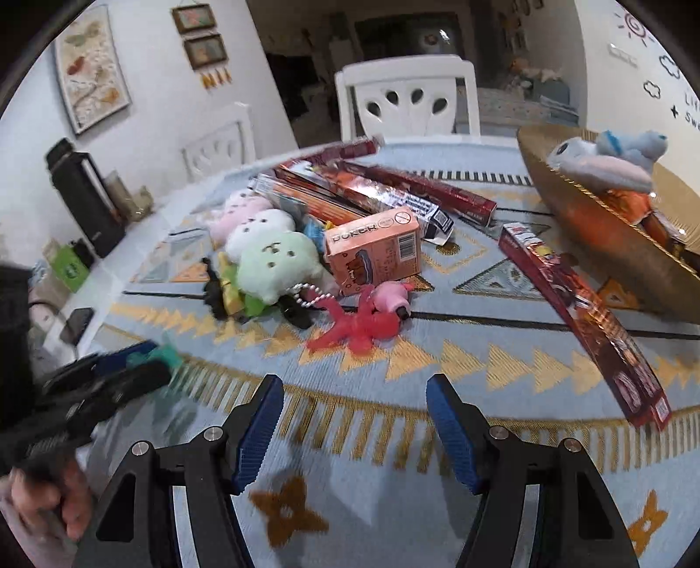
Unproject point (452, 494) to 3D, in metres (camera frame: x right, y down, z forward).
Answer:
(0.044, 0.082, 0.093)

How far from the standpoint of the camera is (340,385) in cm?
14.3

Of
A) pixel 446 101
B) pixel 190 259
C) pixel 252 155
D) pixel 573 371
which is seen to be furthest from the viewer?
pixel 252 155

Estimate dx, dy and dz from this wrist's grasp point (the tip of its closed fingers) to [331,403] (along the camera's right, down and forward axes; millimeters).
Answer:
(-12, 13, 8)

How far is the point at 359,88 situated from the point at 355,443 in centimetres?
78.9

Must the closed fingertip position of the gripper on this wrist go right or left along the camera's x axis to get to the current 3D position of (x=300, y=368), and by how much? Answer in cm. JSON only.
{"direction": "left", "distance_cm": 3.2}

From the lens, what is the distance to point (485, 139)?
33.2cm

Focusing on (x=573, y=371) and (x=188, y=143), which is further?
(x=188, y=143)

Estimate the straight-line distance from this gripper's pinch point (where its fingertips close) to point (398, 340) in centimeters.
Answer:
3.9

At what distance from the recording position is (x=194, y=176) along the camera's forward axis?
29.04 inches

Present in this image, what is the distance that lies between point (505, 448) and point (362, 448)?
7.2 centimetres

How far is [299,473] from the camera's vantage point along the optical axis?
0.378ft

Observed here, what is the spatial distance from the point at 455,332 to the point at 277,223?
0.436ft

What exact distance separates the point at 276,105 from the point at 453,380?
178.0 cm

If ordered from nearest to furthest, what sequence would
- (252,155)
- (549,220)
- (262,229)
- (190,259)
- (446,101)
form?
(262,229) → (549,220) → (190,259) → (446,101) → (252,155)

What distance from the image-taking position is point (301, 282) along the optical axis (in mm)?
157

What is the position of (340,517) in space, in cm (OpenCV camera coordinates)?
(-0.6, 9.6, 9.7)

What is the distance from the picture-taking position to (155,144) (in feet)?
2.280

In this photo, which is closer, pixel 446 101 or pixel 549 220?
pixel 549 220

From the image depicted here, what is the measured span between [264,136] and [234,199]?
133.8 cm

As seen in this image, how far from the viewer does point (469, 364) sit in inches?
5.21

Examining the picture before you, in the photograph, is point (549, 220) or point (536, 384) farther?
point (549, 220)

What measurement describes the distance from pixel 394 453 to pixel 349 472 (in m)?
0.023

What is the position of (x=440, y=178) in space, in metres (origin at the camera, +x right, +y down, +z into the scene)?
(0.099, -0.148, 0.269)

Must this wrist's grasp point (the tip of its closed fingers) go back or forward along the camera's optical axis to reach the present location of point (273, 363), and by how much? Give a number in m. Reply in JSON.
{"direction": "forward", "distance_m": 0.033}

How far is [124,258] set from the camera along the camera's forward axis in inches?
16.10

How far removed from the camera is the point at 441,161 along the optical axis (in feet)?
0.980
